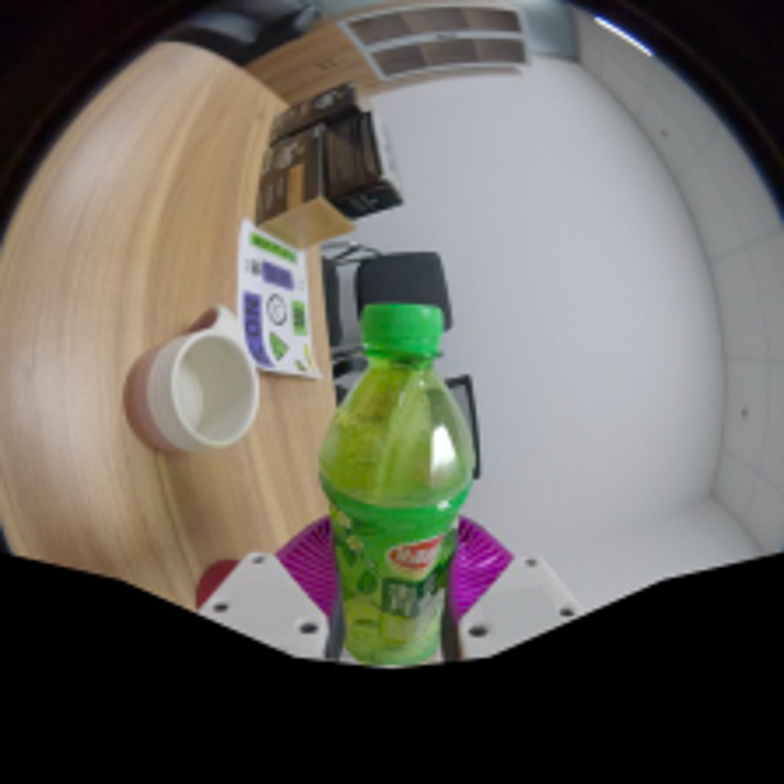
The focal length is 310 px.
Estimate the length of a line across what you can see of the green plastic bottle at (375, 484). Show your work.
Physical span ≈ 4.8 cm
Opposite edges: (323, 484), (470, 484)
Span in pixels = 470 − 323 = 147 px
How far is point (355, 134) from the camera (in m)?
0.262
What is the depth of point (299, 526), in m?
0.325
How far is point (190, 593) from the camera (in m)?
0.163
